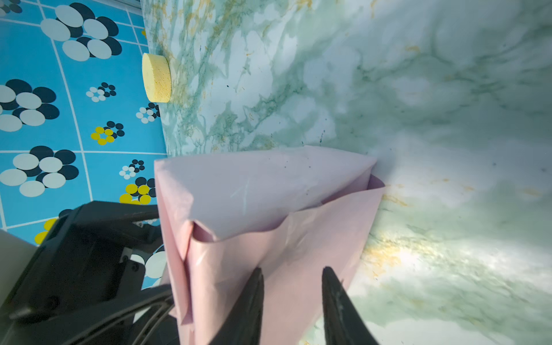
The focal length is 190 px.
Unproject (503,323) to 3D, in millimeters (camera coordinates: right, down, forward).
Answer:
(130, 91, 118)

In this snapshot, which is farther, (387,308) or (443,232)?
(387,308)

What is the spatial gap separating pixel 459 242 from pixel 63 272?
26.3cm

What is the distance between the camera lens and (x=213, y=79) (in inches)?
12.38

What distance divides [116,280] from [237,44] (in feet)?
0.89

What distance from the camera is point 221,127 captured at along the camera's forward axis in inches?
12.60

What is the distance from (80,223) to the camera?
0.14 metres

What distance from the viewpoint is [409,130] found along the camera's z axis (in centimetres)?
13.7

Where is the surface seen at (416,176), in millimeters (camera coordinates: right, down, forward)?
(89, 6, 139)

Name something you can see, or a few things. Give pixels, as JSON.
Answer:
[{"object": "paper", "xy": [283, 254]}]

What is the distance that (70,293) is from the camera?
0.13 metres

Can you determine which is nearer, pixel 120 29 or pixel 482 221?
pixel 482 221

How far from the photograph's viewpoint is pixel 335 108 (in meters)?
0.17

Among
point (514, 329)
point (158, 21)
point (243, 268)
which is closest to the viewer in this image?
point (243, 268)

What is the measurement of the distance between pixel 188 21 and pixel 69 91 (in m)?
0.41

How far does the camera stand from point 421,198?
0.14 m

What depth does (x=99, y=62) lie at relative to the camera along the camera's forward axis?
526 mm

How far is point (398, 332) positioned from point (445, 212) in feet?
0.36
